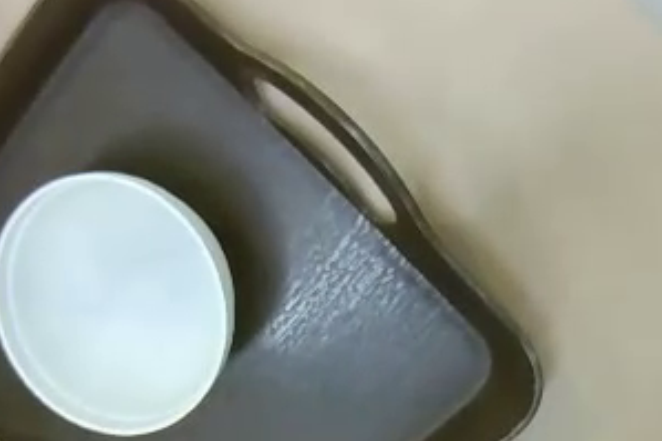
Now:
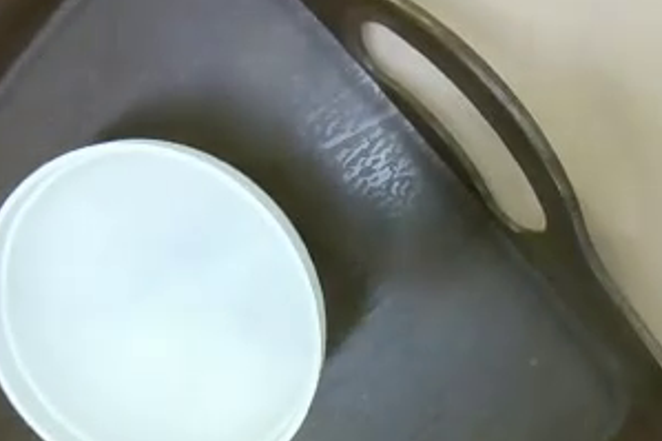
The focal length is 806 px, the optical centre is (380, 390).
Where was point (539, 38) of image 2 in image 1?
[386, 76]
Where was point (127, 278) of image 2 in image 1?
[102, 280]
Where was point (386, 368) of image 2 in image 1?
[298, 341]
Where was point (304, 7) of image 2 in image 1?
[215, 71]
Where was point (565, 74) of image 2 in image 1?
[409, 101]
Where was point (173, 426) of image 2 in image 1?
[137, 390]
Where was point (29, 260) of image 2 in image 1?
[27, 266]
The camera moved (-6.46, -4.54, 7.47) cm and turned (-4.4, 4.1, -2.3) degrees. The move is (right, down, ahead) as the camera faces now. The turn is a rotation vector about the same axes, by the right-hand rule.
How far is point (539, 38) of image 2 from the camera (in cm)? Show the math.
Same point in image 1: (386, 76)
Lens distortion: too large to triangulate
Depth: about 23.6 cm
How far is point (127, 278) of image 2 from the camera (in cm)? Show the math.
Same point in image 1: (102, 280)
Lens distortion: too large to triangulate
Depth: about 27.1 cm
